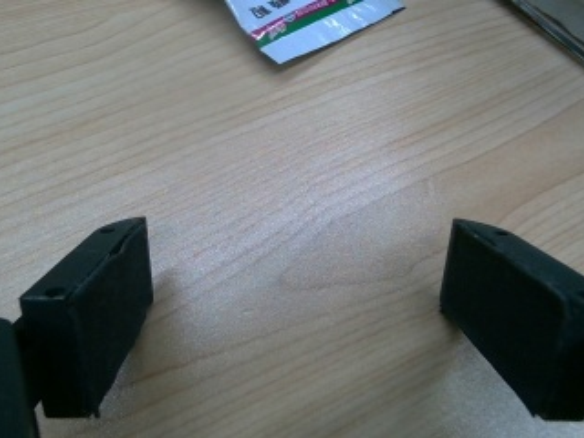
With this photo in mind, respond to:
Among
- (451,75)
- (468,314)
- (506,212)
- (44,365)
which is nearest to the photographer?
(44,365)

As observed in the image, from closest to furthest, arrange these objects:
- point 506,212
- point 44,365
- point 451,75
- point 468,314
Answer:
point 44,365 < point 468,314 < point 506,212 < point 451,75

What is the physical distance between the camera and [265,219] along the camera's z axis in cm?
11.2

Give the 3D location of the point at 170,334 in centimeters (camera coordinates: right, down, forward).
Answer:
(-3.0, 2.8, 9.5)

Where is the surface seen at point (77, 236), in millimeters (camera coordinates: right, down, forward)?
(-60, 5, 105)

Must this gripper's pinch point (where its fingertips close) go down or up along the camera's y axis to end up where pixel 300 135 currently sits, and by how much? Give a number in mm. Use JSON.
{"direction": "up", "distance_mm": 34}

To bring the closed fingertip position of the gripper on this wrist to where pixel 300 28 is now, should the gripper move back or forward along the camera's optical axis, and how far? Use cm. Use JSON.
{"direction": "forward", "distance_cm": 3.2}

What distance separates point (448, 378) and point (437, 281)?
0.024 metres

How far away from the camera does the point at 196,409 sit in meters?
0.088

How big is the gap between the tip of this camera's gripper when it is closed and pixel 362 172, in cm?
3.2

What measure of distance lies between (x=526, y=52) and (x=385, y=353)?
129 millimetres

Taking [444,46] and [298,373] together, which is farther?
[444,46]

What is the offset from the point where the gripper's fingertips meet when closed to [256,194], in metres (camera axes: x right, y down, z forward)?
(-0.011, -0.015, 0.002)

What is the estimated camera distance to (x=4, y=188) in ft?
0.363

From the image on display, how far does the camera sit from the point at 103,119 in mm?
126

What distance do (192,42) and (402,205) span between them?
9.8cm

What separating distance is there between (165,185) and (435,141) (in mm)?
86

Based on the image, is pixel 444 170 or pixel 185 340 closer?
pixel 185 340

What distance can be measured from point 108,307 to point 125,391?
1.24 inches

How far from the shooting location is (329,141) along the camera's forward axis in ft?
0.420

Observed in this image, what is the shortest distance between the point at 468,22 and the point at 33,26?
0.171 m

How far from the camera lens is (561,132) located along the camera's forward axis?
137 mm

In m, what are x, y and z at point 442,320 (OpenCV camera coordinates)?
(0.037, 0.025, 0.102)

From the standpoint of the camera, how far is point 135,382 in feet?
0.292

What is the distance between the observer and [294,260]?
4.21 inches

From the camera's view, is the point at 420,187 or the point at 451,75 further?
the point at 451,75

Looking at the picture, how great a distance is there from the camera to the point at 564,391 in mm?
65
